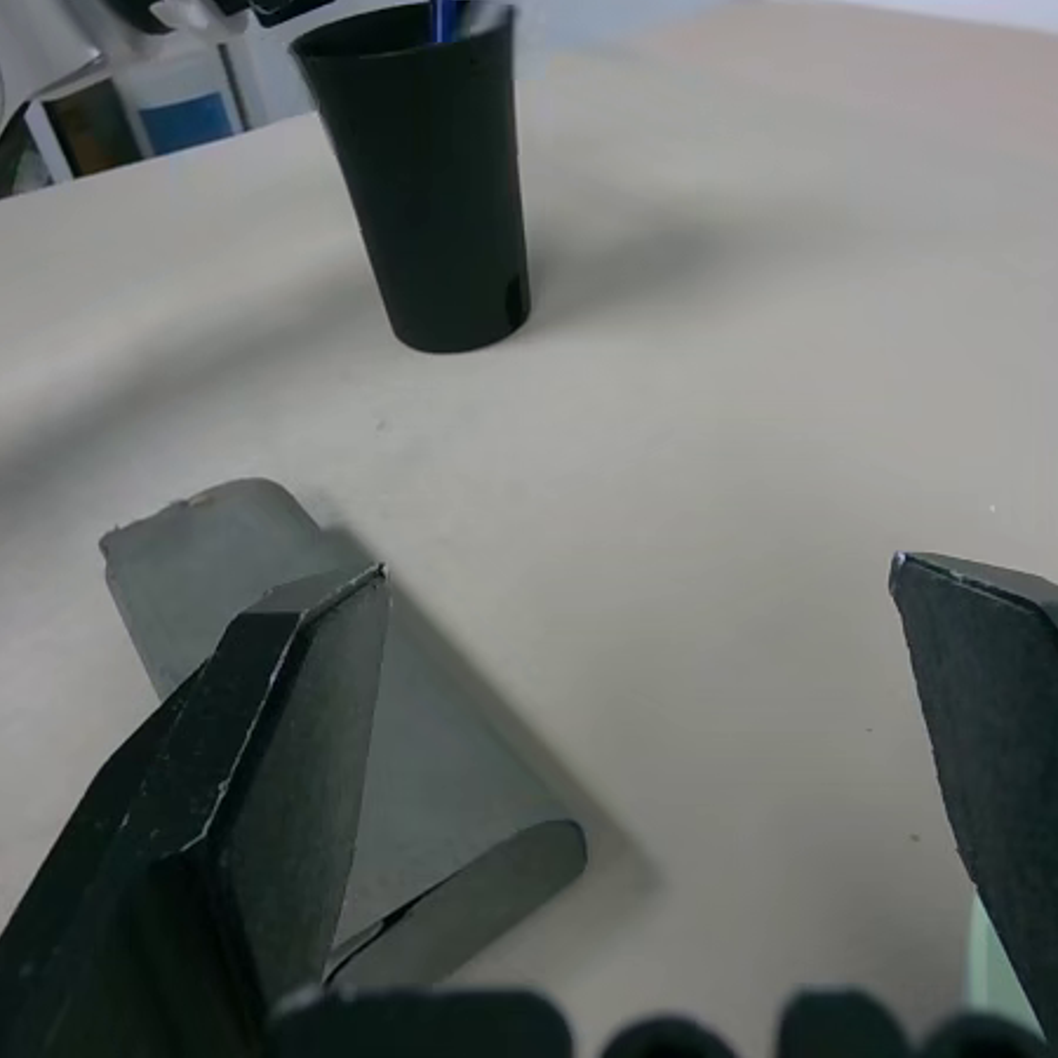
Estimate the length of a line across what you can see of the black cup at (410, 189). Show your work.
Real span ~ 12.8 cm
Edges: (399, 8), (421, 348)
Apparent span = sqrt((421 - 399)**2 + (348 - 8)**2) = 341 px
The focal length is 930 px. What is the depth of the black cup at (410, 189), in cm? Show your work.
Depth = focal length * real span / apparent span = 930 * 12.8 / 341 = 34.9 cm
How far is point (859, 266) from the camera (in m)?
0.372
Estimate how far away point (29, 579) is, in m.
0.288
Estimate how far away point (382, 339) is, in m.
0.378
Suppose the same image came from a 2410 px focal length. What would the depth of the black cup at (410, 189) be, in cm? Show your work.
Depth = focal length * real span / apparent span = 2410 * 12.8 / 341 = 90.5 cm
